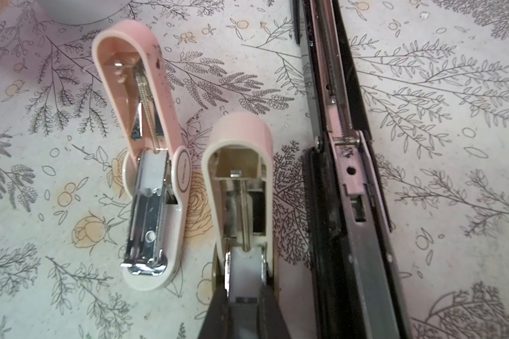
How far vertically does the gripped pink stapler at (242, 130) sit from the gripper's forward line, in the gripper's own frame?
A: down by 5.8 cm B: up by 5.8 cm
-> B
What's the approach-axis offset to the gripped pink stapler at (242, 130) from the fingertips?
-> 1.1 cm
